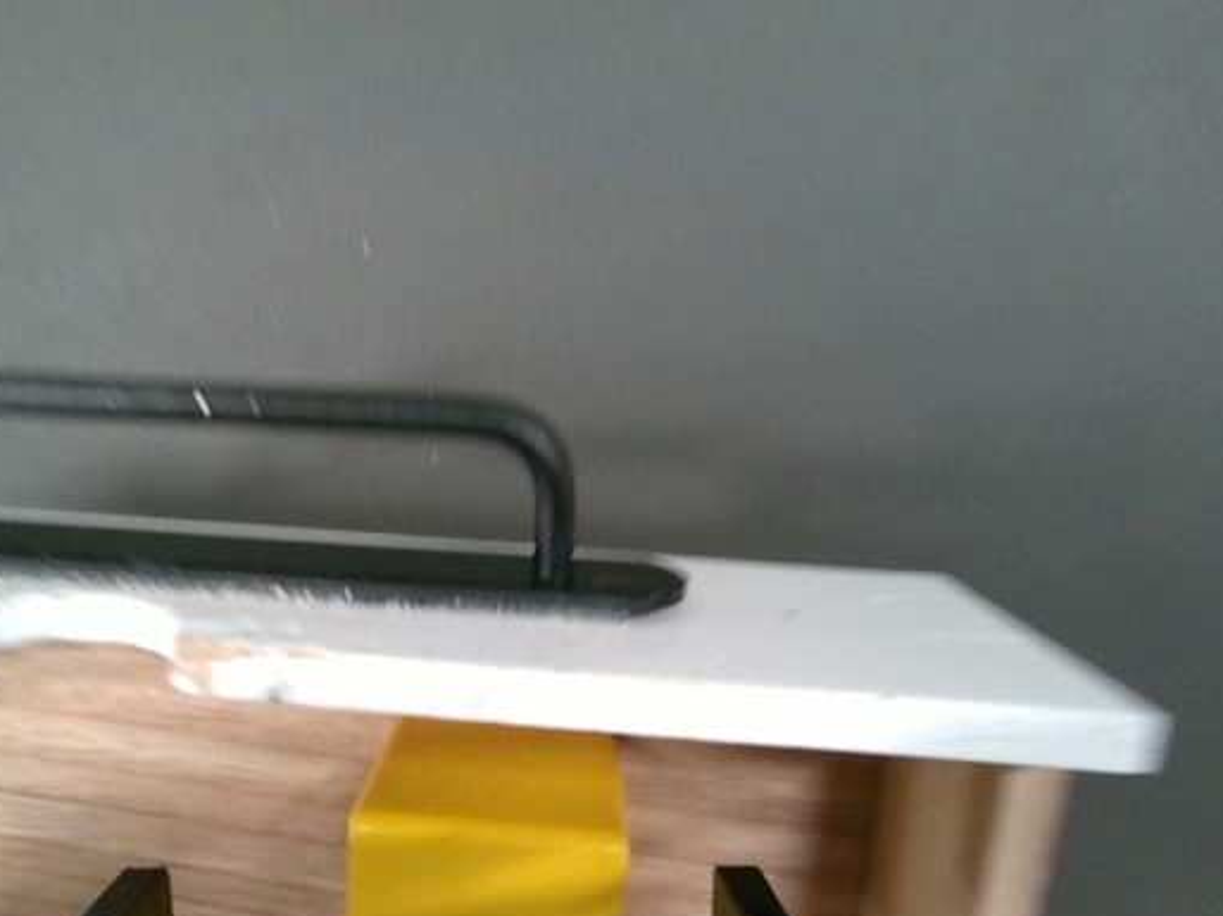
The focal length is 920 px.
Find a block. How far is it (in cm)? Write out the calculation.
Location: (486, 869)
Endpoints: (348, 883), (621, 906)
Span in pixels = √((621 - 348)² + (906 - 883)²) = 274 px
Actual span ≈ 4.4 cm
Depth = focal length · actual span / span in pixels = 920 · 4.4 / 274 = 14.8 cm
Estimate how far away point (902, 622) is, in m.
0.171
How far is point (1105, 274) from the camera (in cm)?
28.5
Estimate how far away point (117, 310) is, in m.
0.304
